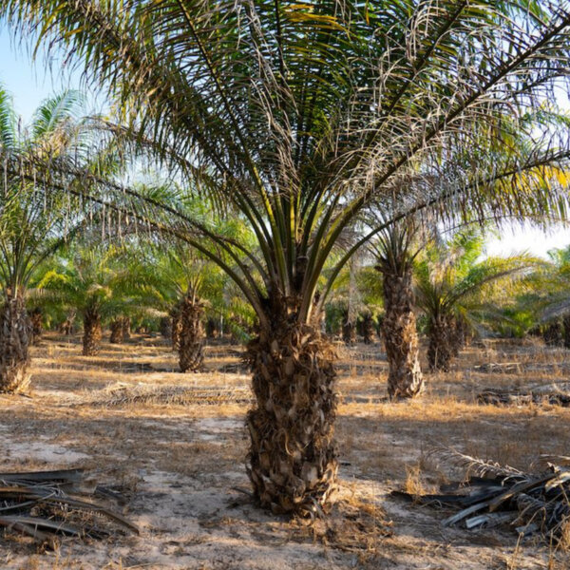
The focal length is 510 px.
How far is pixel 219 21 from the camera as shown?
3.90 metres

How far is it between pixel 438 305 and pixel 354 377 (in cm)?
377

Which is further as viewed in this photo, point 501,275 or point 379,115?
point 501,275

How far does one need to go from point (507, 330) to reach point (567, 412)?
35808 mm

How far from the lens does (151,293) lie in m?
19.4

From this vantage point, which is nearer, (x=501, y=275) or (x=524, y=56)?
(x=524, y=56)

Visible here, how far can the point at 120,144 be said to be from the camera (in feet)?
16.1

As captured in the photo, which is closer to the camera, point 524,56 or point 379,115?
point 524,56

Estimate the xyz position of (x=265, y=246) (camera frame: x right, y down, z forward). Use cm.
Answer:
(-19, -37, 490)

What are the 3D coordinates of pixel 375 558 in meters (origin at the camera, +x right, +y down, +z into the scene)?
(0.67, 2.01, 3.72)

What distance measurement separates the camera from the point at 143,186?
624 centimetres

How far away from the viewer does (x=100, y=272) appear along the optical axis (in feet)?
58.3

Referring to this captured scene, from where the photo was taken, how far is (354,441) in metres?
7.59

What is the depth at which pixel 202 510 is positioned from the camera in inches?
181

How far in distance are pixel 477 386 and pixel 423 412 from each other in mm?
4297

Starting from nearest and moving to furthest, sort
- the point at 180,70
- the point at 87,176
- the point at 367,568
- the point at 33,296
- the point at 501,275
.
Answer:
the point at 367,568 → the point at 180,70 → the point at 87,176 → the point at 501,275 → the point at 33,296

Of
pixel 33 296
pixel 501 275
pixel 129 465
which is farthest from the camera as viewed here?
pixel 33 296

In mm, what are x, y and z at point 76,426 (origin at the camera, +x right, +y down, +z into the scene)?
(-3337, 2258, 8086)

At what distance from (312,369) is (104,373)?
12.7m

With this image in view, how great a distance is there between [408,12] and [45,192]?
357cm

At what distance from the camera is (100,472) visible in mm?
5578

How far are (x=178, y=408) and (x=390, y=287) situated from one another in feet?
17.9

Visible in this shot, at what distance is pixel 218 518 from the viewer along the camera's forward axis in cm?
442
